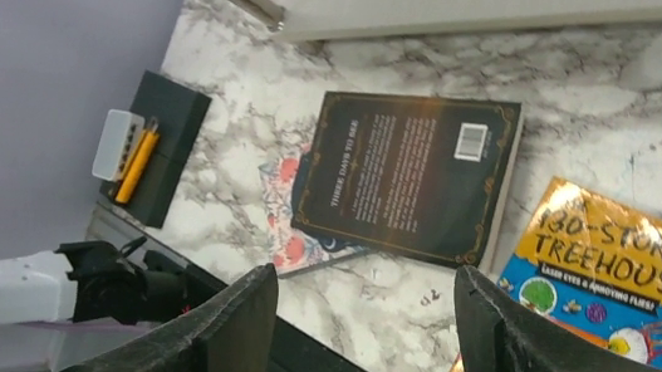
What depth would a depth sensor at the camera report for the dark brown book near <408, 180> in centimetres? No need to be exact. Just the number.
44
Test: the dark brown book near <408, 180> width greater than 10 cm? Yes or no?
Yes
